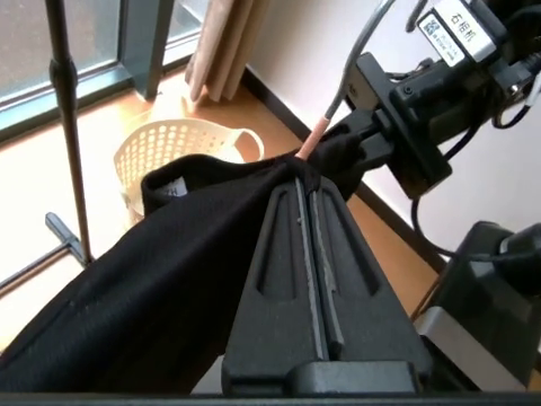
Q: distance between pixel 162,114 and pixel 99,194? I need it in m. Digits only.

0.45

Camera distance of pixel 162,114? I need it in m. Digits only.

1.53

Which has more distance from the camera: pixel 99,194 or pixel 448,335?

pixel 99,194

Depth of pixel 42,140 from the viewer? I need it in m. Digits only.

1.27

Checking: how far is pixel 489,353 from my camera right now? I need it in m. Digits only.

0.44

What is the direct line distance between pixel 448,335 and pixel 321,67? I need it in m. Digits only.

1.28

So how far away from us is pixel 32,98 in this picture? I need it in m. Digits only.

1.27

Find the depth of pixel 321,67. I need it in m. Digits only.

1.50

